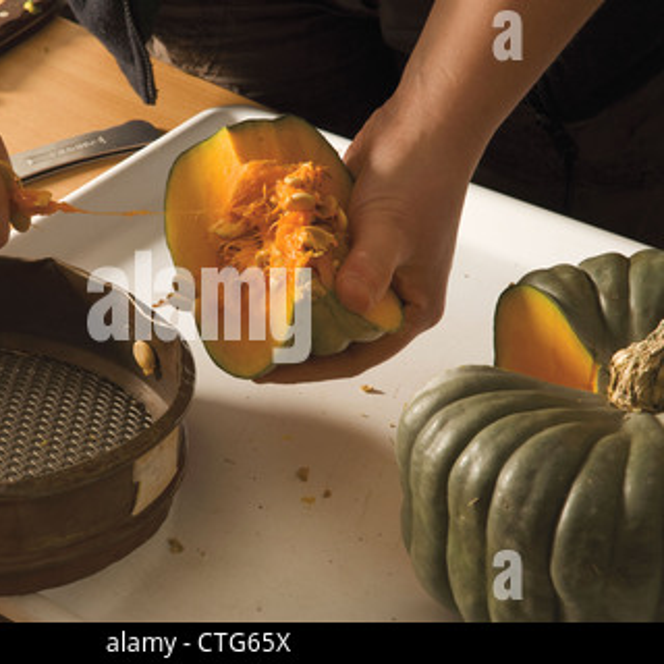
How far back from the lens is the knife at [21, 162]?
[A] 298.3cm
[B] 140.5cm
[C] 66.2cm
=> [B] 140.5cm
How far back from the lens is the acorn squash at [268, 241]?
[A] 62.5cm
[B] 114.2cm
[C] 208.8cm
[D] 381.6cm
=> [B] 114.2cm
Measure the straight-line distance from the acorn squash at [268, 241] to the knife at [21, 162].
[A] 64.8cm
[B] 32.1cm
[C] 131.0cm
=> [B] 32.1cm
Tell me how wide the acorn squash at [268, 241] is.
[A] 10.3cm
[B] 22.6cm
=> [A] 10.3cm
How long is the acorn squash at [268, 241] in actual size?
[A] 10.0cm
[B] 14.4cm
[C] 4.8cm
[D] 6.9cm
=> [B] 14.4cm
